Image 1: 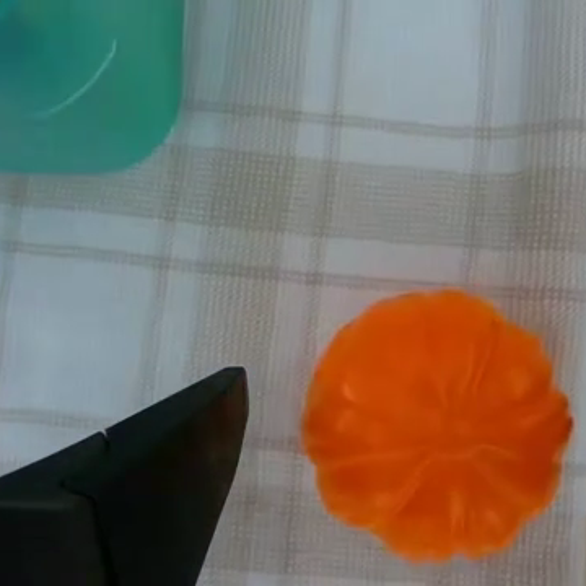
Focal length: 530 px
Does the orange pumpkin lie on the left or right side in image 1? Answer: Right
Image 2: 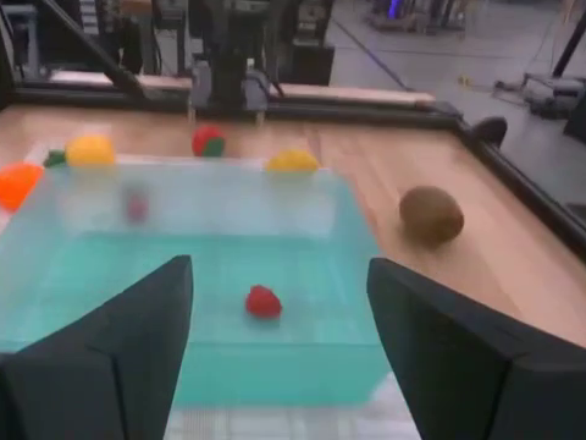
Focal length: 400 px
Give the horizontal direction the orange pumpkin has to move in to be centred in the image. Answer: Right
